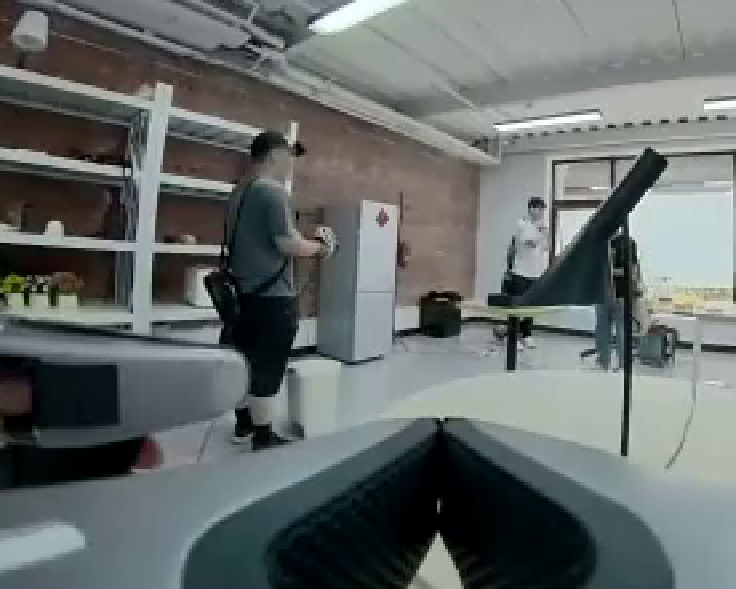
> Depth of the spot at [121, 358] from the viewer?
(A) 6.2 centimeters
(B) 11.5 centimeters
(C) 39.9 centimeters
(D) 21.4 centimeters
B
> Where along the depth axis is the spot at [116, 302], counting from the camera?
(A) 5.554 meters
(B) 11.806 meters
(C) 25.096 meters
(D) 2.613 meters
D
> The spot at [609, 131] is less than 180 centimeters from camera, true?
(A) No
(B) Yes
A
